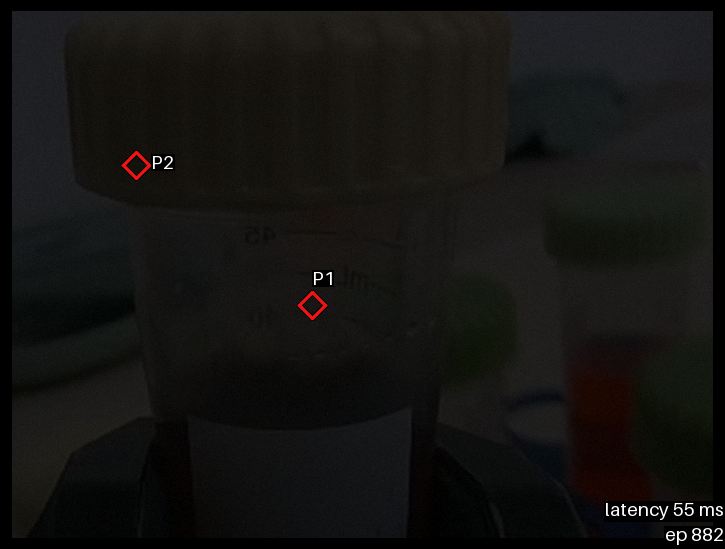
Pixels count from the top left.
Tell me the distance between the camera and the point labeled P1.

It's 74 millimeters away.

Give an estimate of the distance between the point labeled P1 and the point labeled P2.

That's roughly 16 millimeters.

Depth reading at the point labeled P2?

About 70 millimeters.

